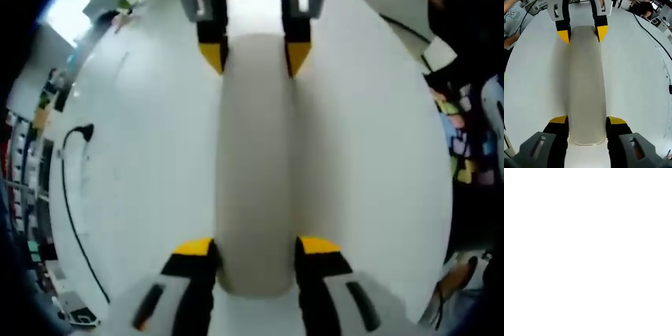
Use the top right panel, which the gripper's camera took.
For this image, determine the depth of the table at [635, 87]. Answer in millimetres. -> Approximately 141 millimetres.
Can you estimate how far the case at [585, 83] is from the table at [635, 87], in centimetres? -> It's about 11.5 centimetres.
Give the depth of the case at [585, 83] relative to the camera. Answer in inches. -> That's 4.1 inches.
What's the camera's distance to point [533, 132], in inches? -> Approximately 4.1 inches.
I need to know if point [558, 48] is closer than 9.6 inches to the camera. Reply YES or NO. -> YES.
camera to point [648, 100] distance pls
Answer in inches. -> Depth: 5.4 inches.
